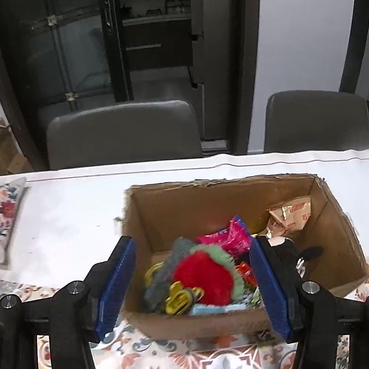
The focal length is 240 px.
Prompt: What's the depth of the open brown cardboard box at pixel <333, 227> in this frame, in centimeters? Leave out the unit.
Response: 23.7

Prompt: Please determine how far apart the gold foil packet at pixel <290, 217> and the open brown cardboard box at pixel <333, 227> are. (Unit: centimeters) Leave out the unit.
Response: 5.8

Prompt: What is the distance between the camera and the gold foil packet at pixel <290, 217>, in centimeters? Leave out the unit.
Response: 27.8

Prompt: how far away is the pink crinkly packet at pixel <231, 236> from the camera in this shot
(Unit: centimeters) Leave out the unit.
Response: 29.9

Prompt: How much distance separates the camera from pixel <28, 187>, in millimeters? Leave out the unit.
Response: 506

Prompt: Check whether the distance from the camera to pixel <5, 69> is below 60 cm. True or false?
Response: False

